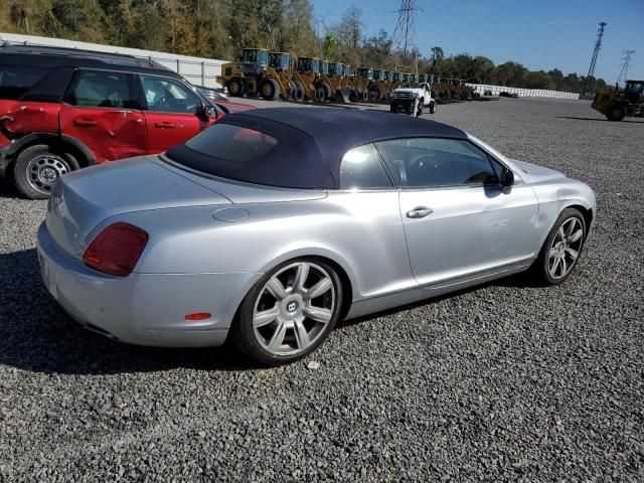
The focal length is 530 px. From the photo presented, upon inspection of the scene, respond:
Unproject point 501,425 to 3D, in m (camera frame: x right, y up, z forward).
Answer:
(0.92, -0.94, 2.69)

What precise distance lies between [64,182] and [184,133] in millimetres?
3770

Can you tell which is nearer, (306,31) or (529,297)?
(529,297)

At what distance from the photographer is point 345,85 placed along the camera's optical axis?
105 ft

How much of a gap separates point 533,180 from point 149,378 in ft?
10.7

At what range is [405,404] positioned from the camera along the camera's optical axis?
280 centimetres

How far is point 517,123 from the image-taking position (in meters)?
24.8

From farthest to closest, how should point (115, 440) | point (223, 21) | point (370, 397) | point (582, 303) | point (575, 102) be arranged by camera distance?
point (575, 102) > point (223, 21) > point (582, 303) > point (370, 397) > point (115, 440)

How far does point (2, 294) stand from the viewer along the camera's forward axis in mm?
3656

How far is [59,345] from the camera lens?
10.1 ft

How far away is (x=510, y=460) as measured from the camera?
245 cm

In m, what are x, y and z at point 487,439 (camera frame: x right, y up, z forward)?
(0.81, -0.97, 2.58)

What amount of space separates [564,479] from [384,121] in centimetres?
244

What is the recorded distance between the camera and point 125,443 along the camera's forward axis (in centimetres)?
236

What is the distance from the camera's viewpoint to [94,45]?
104ft

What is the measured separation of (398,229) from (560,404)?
1333 mm

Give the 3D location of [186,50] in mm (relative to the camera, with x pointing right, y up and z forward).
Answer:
(-13738, 19355, 53594)

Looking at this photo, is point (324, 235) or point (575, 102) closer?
point (324, 235)

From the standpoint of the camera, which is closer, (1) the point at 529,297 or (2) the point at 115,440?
(2) the point at 115,440

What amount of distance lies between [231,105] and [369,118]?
5195 millimetres

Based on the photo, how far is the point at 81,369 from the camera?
2.87 metres

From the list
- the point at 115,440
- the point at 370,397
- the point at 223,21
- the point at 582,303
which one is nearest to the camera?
the point at 115,440

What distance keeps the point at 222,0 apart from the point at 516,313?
2615 inches
